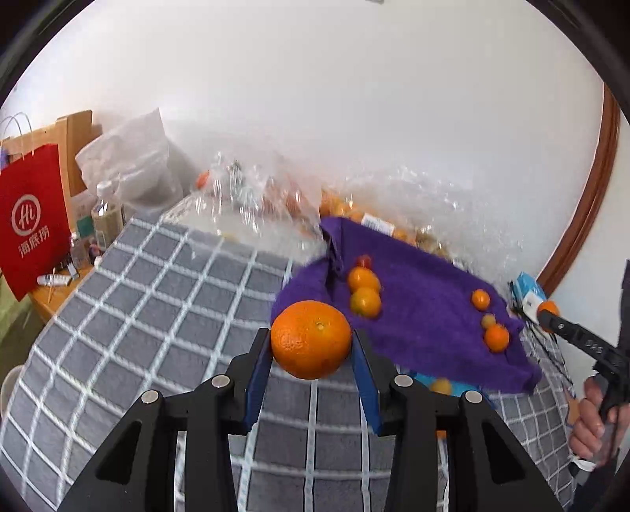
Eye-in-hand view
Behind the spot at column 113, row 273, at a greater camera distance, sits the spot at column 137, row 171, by 13.8 cm.
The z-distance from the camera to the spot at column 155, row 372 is 14.3 cm.
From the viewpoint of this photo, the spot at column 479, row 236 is 41.7 cm away.
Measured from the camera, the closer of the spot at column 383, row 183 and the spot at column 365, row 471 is the spot at column 365, row 471.
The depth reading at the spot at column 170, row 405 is 6.3 cm.
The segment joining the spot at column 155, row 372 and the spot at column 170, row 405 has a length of 11.0 cm.
